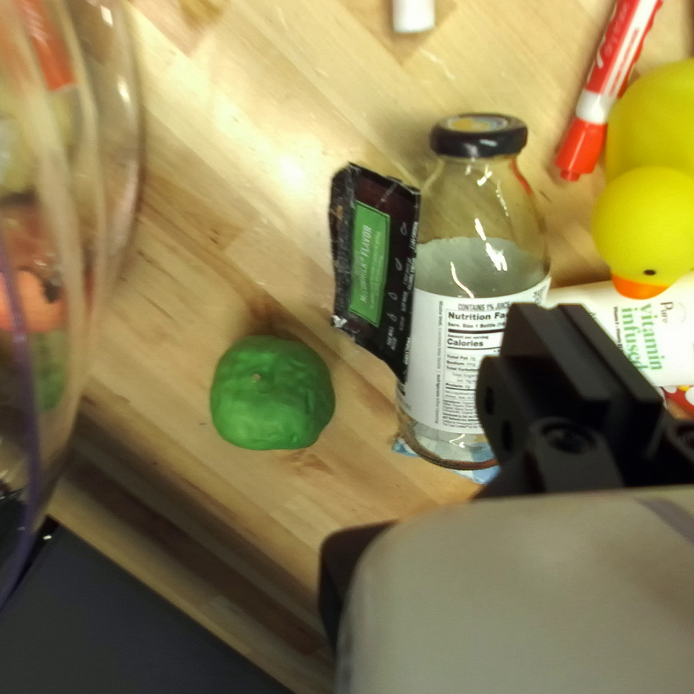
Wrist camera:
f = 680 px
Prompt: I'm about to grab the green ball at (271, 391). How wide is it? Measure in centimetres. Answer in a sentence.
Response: In reality, the green ball at (271, 391) is 7.1cm wide.

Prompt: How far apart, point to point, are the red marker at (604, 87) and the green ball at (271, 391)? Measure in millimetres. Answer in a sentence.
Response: The Euclidean distance from the red marker at (604, 87) to the green ball at (271, 391) measures 216mm.

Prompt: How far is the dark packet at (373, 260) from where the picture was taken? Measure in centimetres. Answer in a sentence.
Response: The estimated depth of the dark packet at (373, 260) from the camera is 33.7cm.

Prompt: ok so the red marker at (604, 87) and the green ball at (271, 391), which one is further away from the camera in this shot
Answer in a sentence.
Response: Ranking the red marker at (604, 87) and the green ball at (271, 391) by depth, the farther comes out as the green ball.

